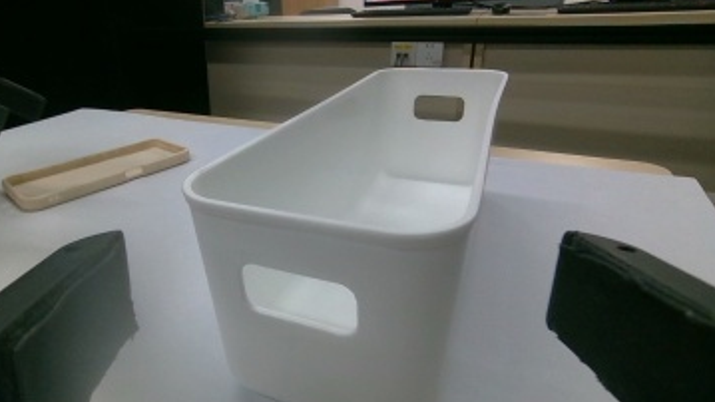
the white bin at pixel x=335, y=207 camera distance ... 30.0 centimeters.
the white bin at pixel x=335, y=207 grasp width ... 8.7 centimeters.
